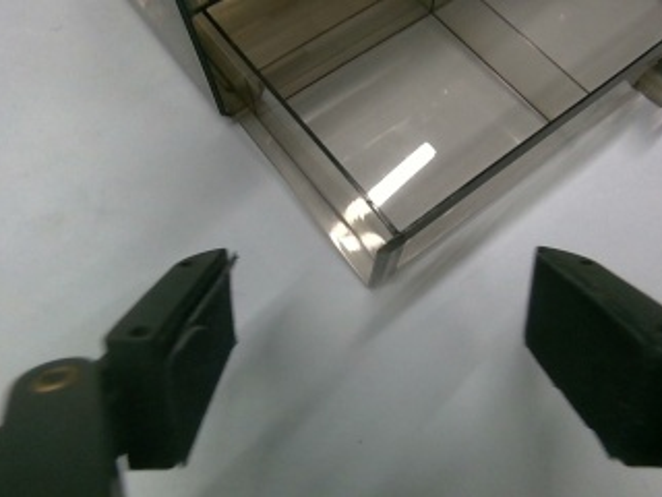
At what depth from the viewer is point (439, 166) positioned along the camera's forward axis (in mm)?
138

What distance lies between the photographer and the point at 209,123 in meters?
0.147

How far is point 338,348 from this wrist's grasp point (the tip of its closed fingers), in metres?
0.022

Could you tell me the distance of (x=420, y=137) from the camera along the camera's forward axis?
0.142 metres

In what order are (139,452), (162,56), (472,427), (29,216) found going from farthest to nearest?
1. (162,56)
2. (29,216)
3. (472,427)
4. (139,452)

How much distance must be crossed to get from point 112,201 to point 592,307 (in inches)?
5.10

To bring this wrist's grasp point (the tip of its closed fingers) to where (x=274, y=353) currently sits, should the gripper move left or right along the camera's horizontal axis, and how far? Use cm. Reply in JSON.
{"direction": "left", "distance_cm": 2.6}

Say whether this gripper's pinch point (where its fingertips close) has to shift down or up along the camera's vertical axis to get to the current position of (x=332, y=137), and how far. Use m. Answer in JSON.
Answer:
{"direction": "up", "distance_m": 0.043}

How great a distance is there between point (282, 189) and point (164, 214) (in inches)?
1.42

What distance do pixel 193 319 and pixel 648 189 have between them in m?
0.137

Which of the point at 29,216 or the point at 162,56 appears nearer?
the point at 29,216

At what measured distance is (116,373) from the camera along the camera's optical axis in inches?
2.43

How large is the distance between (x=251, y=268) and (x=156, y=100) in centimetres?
6.9

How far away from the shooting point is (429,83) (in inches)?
5.89

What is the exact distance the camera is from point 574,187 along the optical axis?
0.135m

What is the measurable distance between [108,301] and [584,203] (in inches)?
5.56

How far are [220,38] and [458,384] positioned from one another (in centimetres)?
11.1

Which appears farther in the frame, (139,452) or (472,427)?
(472,427)

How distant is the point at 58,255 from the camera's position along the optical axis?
0.433 feet

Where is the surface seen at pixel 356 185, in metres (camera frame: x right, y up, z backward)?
(0.008, 0.018, -0.132)

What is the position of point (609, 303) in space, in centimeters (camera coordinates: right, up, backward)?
(4.5, -0.9, -7.1)

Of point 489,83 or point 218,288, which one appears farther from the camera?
point 489,83

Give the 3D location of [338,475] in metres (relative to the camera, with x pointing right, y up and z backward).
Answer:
(0.002, -0.055, -0.109)

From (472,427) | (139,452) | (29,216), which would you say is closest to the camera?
(139,452)

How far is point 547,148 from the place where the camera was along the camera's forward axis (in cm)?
13.9

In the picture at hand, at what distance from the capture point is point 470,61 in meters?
0.152

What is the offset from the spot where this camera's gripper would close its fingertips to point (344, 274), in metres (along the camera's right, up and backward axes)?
(-0.008, 0.000, -0.014)
